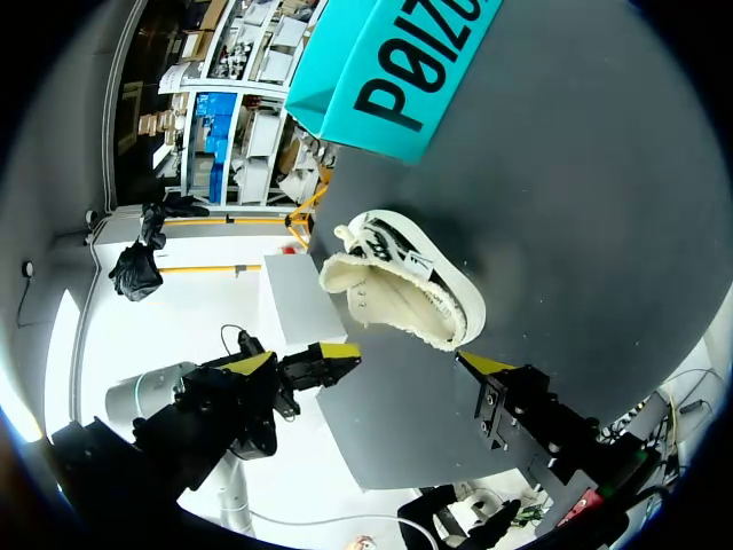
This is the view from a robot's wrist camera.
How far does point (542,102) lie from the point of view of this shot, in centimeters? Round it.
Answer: 16 cm
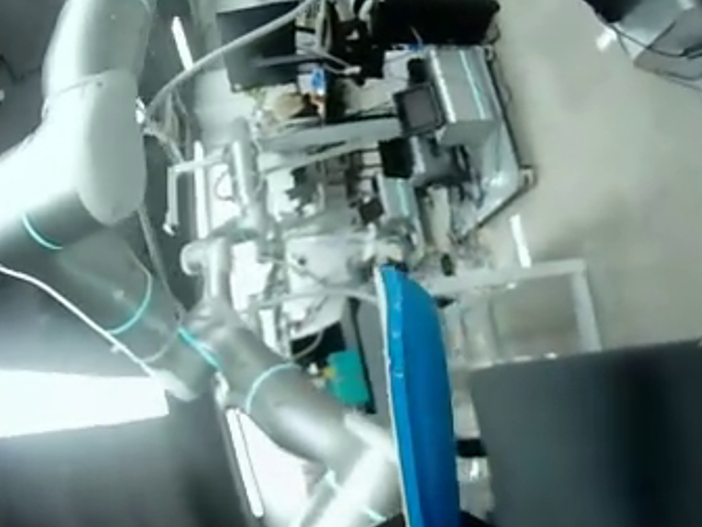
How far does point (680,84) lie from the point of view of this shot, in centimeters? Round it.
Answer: 85 cm
